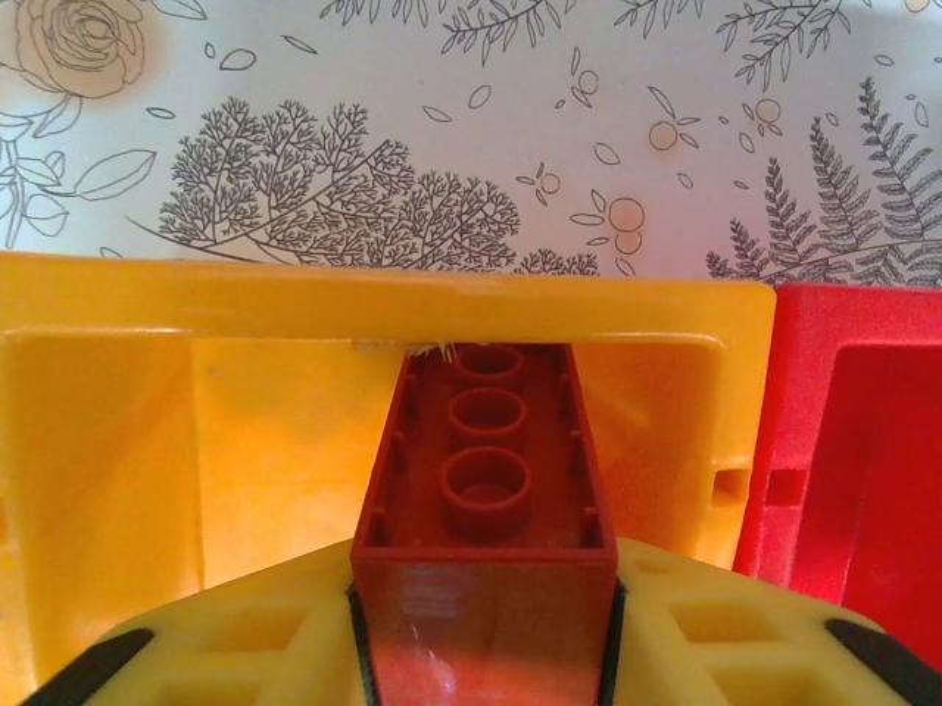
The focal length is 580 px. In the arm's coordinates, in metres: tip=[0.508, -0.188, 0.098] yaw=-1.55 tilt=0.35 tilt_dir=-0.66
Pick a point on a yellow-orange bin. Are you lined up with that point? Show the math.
Yellow-orange bin: pixel (195, 405)
Going straight down, the gripper lands at: (487, 563)
Error right in the picture ≈ -0.061 m
Error up in the picture ≈ 0.012 m
Picture right, in the arm's axes = (cos(yaw), sin(yaw)) = (cos(-1.55), sin(-1.55)) = (0.021, -1.000)
Picture up, in the arm's axes = (-sin(yaw), cos(yaw)) = (1.000, 0.021)
Move = error right * picture right + error up * picture up = -0.061 * (0.021, -1.000) + 0.012 * (1.000, 0.021) = (0.011, 0.061) m
Goal = tip + move = (0.508, -0.188) + (0.011, 0.061) = (0.519, -0.127) m
Length of the move = sqrt(0.011^2 + 0.061^2) = 0.062 m
Lined up (within 0.02 m)? 0.062 >= 0.02, so no
